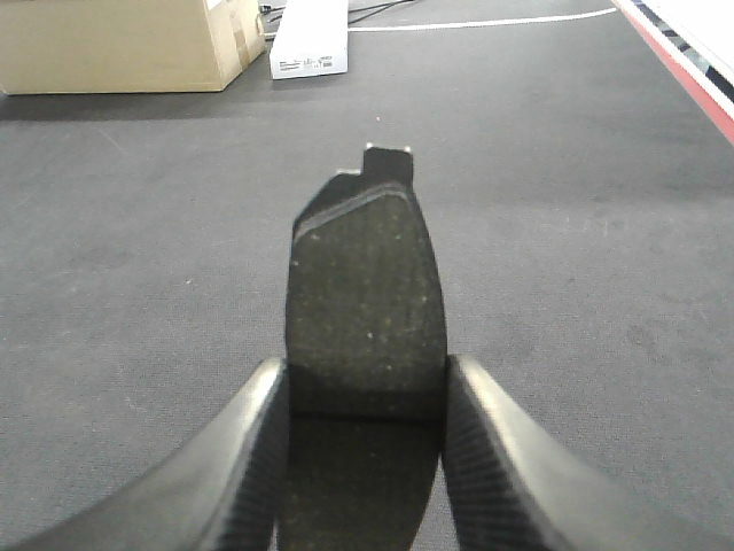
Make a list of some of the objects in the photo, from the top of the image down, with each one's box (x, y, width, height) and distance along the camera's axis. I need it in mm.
cardboard box: [0, 0, 265, 94], 1016 mm
white box: [270, 0, 79, 79], 1064 mm

